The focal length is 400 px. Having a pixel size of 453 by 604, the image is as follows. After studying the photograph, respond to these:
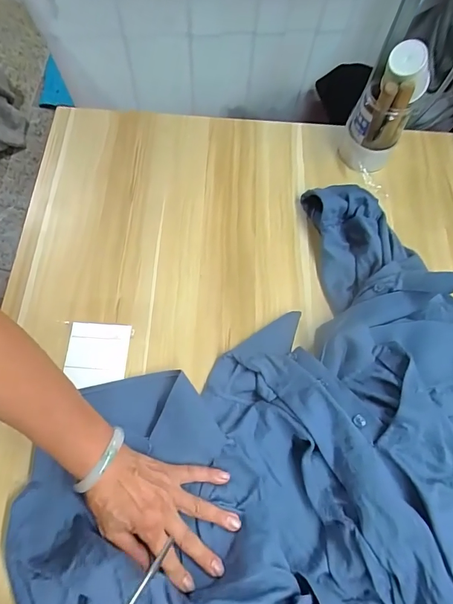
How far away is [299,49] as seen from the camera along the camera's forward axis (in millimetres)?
999

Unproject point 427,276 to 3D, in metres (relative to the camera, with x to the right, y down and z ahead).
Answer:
(0.247, -0.031, 0.492)

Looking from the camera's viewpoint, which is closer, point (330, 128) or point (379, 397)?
point (379, 397)

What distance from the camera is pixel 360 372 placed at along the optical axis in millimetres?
465

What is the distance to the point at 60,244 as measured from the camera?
0.576m

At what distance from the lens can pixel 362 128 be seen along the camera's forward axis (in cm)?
60.1

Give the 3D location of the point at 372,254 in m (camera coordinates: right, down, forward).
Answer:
(0.199, -0.064, 0.542)

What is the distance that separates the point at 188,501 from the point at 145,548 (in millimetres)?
59

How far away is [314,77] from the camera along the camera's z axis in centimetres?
108.0

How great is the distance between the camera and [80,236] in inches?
22.84

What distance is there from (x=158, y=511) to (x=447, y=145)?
0.722 metres

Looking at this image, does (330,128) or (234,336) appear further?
(330,128)

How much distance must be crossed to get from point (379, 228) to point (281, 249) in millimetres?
139

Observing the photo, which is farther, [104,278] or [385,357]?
[104,278]

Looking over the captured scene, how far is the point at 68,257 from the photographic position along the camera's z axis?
0.565m

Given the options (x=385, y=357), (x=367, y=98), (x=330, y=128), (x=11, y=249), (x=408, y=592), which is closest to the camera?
(x=408, y=592)

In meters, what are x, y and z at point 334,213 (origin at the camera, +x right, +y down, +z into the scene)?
(0.155, -0.127, 0.572)

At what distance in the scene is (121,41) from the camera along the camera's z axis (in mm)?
796

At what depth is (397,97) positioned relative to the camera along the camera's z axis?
544mm

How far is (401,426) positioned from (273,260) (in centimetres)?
27.6

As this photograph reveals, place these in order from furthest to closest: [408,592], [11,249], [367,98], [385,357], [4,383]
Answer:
1. [11,249]
2. [367,98]
3. [385,357]
4. [408,592]
5. [4,383]

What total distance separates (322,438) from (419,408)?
0.346 feet

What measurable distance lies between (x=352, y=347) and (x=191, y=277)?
23.9 cm
